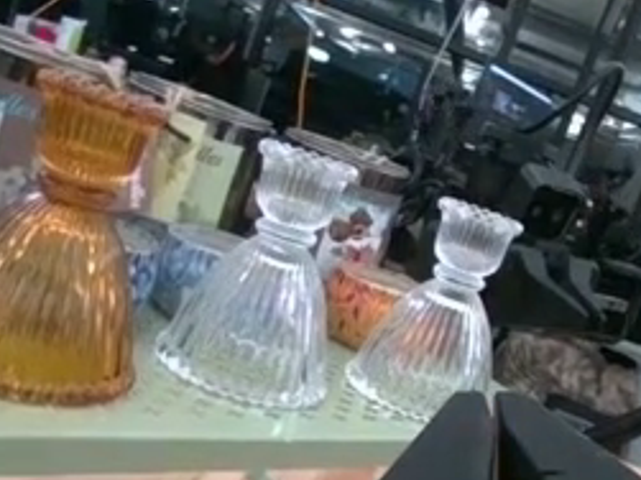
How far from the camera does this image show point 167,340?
1.110 feet

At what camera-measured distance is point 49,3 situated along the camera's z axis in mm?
4352

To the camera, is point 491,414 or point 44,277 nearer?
point 491,414

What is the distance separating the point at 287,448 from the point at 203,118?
182 mm

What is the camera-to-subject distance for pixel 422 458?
0.082 metres

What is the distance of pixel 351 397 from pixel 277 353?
0.206 feet

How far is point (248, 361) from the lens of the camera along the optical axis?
320 mm

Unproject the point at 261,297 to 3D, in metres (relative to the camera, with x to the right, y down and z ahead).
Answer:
(-0.022, 0.023, 0.327)

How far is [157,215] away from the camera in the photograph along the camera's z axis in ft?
1.357

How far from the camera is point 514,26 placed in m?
4.380

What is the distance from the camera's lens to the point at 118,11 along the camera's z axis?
452.8cm

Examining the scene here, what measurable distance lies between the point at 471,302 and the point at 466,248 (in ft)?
0.083

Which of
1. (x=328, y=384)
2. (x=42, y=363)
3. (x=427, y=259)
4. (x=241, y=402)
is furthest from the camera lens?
(x=427, y=259)

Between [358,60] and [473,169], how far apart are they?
392.1 centimetres

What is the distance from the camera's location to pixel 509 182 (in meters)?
0.628

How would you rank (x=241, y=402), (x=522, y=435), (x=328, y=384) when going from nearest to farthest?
(x=522, y=435) < (x=241, y=402) < (x=328, y=384)

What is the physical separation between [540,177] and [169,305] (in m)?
0.340

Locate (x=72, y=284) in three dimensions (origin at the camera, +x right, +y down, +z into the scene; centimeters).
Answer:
(-7.7, 1.5, 27.2)

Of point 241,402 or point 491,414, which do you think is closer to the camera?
point 491,414

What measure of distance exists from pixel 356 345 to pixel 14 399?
0.211 m

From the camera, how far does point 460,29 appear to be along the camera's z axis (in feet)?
14.577

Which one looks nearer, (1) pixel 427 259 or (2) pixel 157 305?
(2) pixel 157 305

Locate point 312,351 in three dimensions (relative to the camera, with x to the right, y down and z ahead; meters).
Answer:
(-0.002, 0.045, 0.333)
